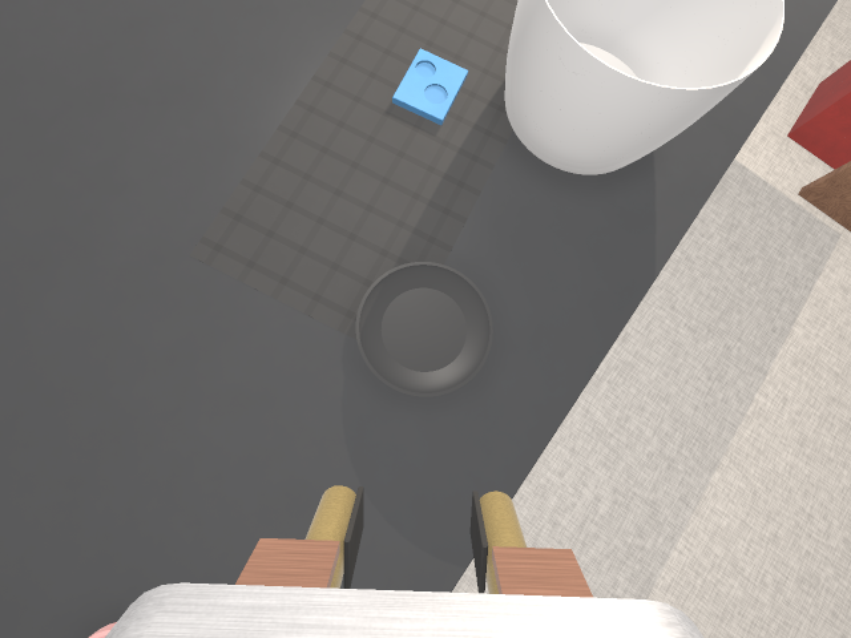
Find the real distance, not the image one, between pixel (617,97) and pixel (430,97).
24.8 centimetres.
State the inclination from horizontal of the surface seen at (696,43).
83 deg.
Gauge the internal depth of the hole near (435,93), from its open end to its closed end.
0.3 centimetres.
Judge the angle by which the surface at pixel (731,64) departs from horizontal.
86 deg.
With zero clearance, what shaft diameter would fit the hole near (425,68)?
2.7 centimetres.
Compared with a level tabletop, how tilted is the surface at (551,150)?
77 deg.
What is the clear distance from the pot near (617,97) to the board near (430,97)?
5.1 centimetres.
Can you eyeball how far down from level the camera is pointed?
76 deg.
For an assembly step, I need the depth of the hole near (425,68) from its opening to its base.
0.4 centimetres.
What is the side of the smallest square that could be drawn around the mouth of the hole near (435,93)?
3.1 centimetres.
